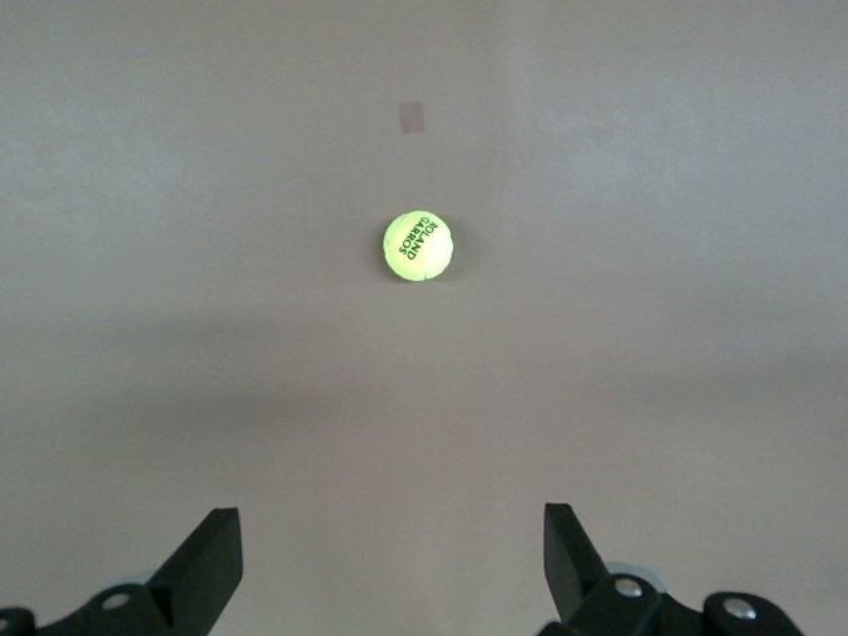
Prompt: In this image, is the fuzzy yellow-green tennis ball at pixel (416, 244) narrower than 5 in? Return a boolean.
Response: True

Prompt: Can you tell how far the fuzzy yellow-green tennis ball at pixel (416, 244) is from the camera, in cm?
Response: Approx. 48.2 cm

